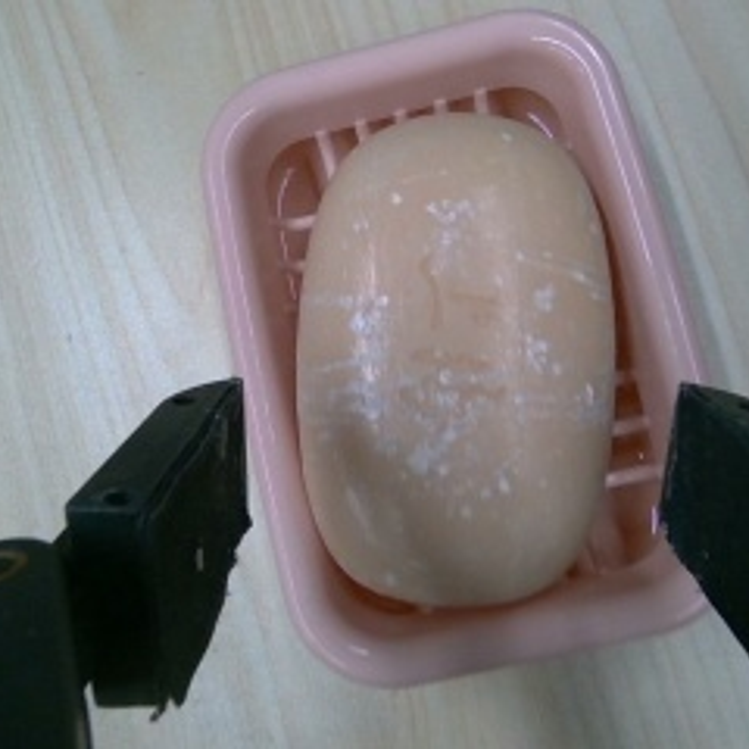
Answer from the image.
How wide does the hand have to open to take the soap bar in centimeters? 5.6
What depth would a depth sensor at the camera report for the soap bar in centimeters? 11.6
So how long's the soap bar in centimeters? 8.9
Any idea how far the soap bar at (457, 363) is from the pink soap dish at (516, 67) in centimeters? 6.5
